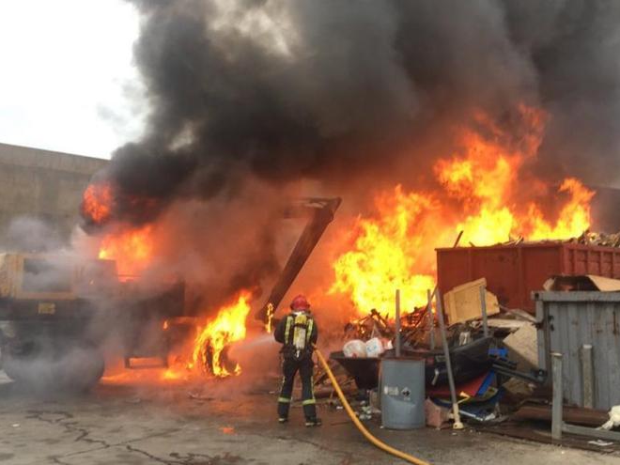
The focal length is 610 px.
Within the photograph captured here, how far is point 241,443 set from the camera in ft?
20.6

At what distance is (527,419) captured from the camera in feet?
22.2

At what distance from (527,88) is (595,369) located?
9.34 metres

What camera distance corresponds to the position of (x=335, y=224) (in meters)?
15.4

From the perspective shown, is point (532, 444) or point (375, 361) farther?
point (375, 361)

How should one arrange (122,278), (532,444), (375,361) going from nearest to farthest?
(532,444)
(375,361)
(122,278)

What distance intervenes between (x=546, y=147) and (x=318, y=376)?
363 inches

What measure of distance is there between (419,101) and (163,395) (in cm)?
810

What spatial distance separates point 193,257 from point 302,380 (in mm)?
4933

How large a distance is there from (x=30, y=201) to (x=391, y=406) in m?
20.8

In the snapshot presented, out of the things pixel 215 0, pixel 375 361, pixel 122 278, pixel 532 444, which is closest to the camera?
pixel 532 444

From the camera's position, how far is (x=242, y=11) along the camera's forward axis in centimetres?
1253

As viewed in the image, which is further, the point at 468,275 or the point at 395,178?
the point at 395,178

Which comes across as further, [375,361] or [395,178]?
[395,178]

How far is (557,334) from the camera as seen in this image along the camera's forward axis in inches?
263

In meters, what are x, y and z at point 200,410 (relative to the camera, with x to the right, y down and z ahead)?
(-1.45, 2.37, 8.08)

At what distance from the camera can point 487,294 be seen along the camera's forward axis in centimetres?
1023

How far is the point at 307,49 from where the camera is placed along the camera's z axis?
1209 centimetres

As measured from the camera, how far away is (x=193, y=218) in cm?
1212

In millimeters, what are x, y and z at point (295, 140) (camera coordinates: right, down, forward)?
(-299, -1899, 12523)

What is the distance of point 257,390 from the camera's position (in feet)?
31.9

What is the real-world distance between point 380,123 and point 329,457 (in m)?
8.26

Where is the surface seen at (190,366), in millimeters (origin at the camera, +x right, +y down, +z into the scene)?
(-2184, 2452, 11113)
